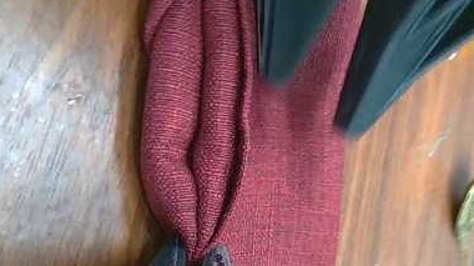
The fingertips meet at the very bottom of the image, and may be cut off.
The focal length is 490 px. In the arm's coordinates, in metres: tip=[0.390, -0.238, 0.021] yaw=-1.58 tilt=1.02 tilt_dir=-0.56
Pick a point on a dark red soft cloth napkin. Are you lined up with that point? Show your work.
Dark red soft cloth napkin: pixel (243, 155)
Spot straight below the gripper: (177, 251)
Error right in the image: about 0.011 m
Error up in the image: about 0.030 m
Image right, in the arm's axes = (cos(yaw), sin(yaw)) = (cos(-1.58), sin(-1.58)) = (-0.009, -1.000)
Image up, in the arm's axes = (-sin(yaw), cos(yaw)) = (1.000, -0.009)
Move = error right * image right + error up * image up = 0.011 * (-0.009, -1.000) + 0.030 * (1.000, -0.009) = (0.030, -0.011) m
Target = tip + move = (0.390, -0.238) + (0.030, -0.011) = (0.420, -0.249) m
Distance to move = sqrt(0.030^2 + (-0.011)^2) = 0.032 m
Lined up (within 0.02 m)? 0.032 >= 0.02, so no
